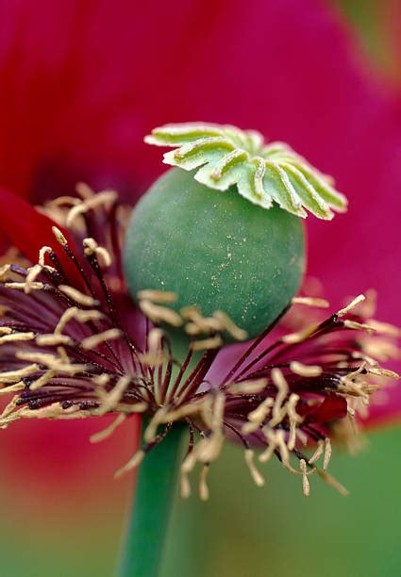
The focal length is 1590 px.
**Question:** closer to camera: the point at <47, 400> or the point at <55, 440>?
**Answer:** the point at <47, 400>

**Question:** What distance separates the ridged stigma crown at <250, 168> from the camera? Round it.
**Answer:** about 0.17 m

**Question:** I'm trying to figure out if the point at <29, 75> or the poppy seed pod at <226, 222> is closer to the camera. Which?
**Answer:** the poppy seed pod at <226, 222>

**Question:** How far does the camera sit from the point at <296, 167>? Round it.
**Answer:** about 0.18 m

